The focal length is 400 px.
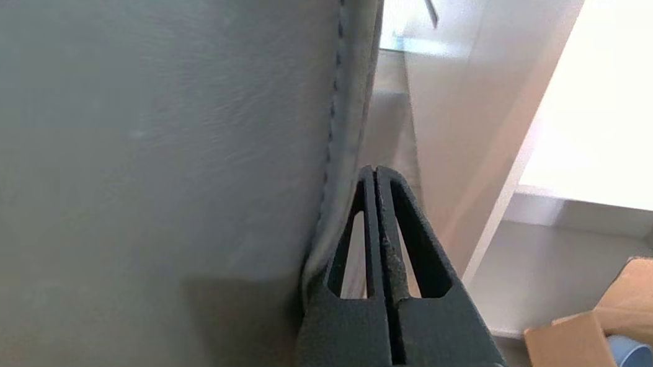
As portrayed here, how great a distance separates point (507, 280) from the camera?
0.629 m

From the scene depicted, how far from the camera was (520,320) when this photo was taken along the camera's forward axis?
59.3 centimetres

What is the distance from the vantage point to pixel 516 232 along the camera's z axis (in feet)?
2.224

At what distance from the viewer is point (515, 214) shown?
657 millimetres

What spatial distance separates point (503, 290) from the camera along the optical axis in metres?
0.622
